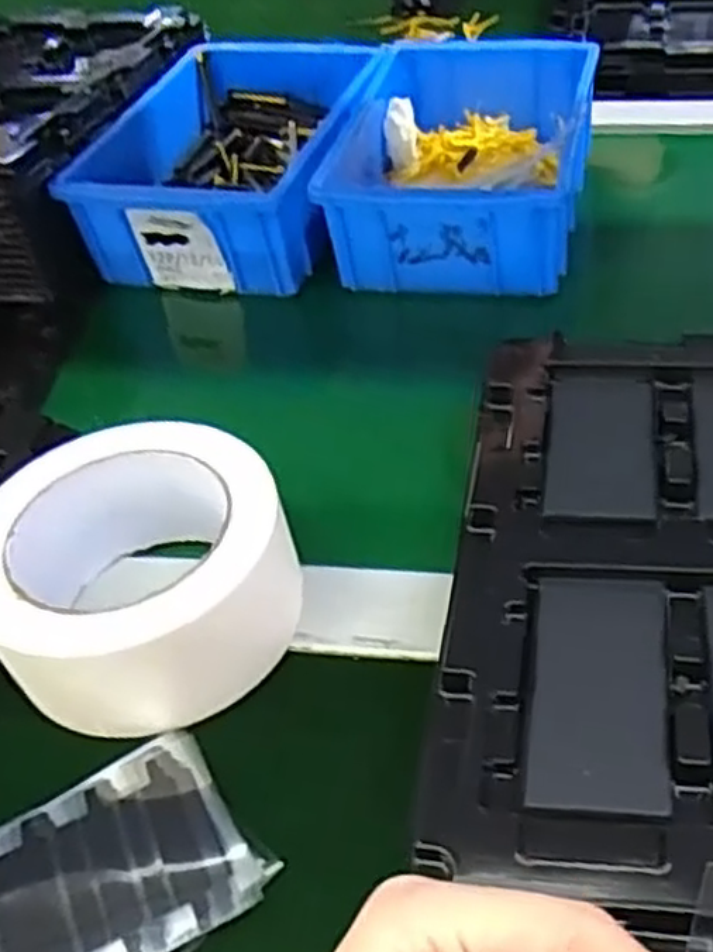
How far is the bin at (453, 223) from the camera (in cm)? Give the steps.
Opposite edges: (313, 176), (585, 174)
Physical size ≈ 16.7 cm
Size in pixels = √((585 − 313)² + (176 − 174)²) = 272 px
Focal length ≈ 940 px
Distance = focal length × physical size ÷ size in pixels = 940 × 16.7 ÷ 272 = 57.7 cm
